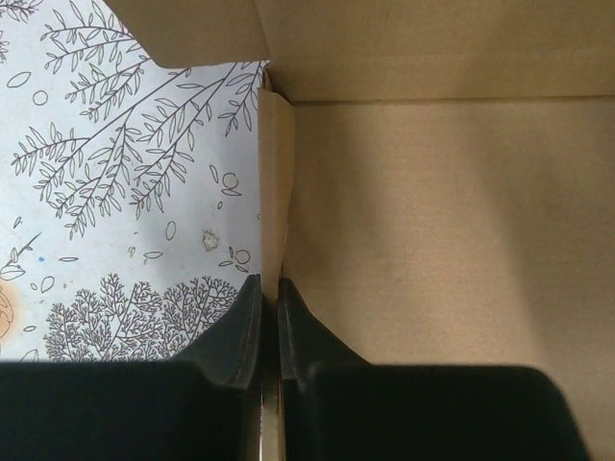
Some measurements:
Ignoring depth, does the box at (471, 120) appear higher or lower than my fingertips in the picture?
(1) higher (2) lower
1
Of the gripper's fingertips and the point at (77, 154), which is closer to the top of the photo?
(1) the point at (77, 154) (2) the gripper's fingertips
1
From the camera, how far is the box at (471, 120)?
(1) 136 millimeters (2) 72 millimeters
1
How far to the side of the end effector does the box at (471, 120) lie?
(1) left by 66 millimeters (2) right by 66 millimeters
2
